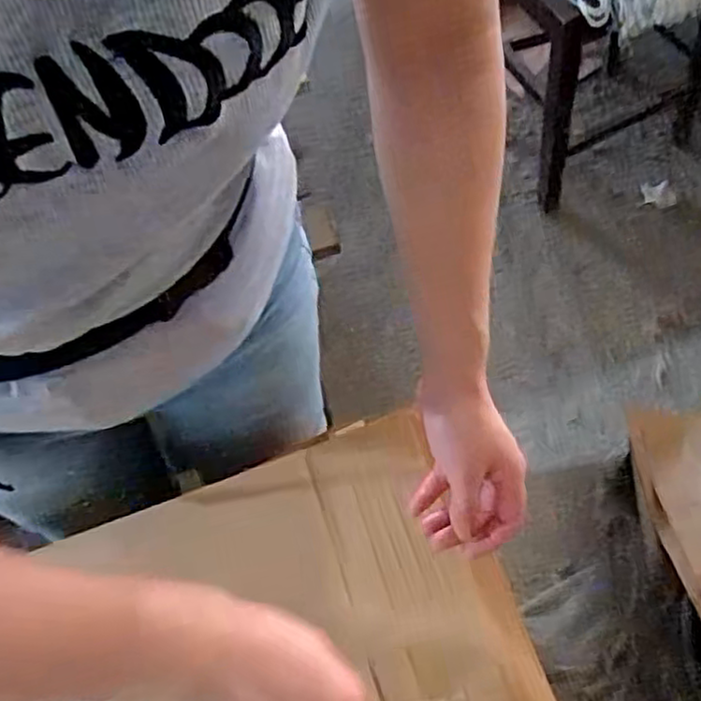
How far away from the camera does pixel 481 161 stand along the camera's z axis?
1.325ft

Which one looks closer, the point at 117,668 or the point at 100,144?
the point at 100,144

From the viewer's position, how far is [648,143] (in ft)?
4.97

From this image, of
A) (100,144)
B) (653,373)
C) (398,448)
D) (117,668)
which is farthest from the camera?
(653,373)

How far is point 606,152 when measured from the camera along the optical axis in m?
1.57

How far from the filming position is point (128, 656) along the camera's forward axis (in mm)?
304

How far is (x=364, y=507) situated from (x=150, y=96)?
1.275ft

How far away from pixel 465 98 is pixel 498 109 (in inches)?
0.81

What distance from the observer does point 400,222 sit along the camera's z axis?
1.457ft

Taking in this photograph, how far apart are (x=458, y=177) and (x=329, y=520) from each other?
0.948 feet

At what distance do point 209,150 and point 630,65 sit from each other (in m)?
1.55

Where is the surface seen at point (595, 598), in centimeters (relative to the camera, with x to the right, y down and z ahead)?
(39.8, 40.1, 104.1)

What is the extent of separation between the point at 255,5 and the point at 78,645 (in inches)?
10.08

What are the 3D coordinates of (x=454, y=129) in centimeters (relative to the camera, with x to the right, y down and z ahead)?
(6.2, -12.6, 40.2)

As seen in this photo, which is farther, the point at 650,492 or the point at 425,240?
the point at 650,492

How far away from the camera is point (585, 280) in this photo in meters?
1.43

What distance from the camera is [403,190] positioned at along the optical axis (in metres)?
0.43

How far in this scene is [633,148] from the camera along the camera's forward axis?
5.044 ft

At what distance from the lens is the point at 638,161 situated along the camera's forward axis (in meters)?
1.52

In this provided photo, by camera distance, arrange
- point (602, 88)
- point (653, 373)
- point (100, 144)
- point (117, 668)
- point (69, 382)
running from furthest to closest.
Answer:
point (602, 88)
point (653, 373)
point (69, 382)
point (117, 668)
point (100, 144)

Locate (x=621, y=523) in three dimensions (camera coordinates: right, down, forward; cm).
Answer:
(45.4, 28.8, 107.6)

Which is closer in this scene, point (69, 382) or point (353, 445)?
point (69, 382)

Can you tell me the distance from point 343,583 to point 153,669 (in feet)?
0.77
